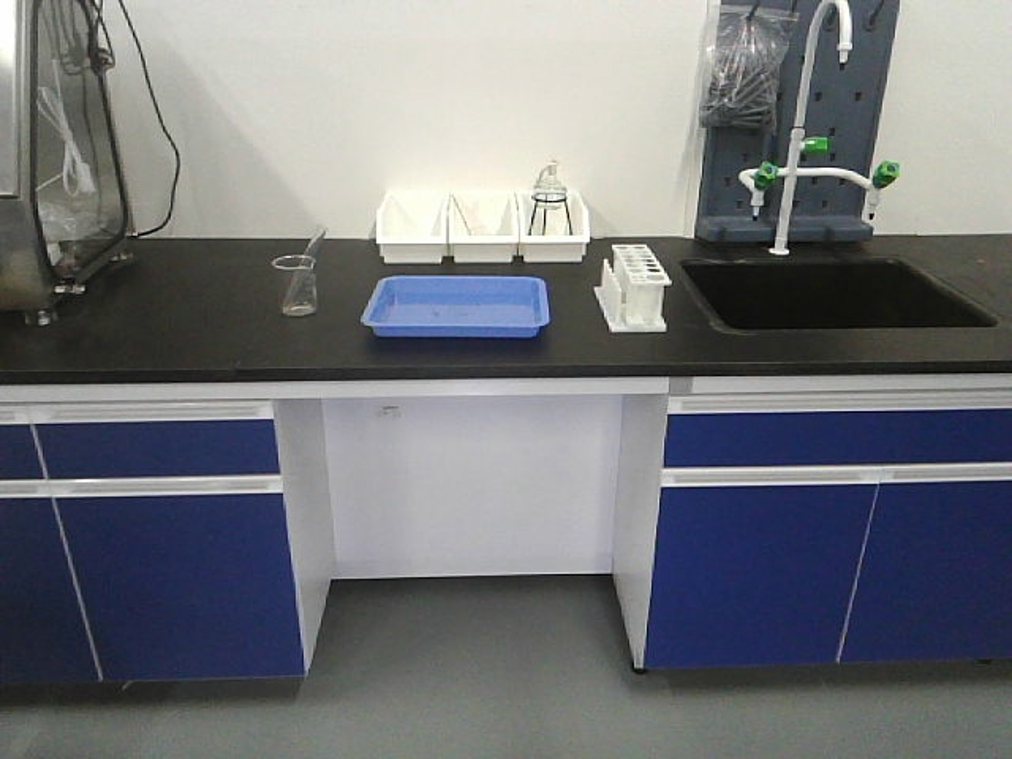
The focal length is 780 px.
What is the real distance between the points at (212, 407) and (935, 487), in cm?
129.0
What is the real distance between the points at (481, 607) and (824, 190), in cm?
129.2
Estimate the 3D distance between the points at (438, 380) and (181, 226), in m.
1.019
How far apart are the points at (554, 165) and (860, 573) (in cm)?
108.6
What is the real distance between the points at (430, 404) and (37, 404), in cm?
75.0
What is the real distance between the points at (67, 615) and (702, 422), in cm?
124.6
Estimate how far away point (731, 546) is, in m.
1.459
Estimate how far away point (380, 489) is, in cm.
177.5
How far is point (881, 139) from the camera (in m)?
1.840
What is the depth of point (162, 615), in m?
1.499
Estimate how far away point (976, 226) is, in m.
1.908
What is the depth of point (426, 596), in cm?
187.1
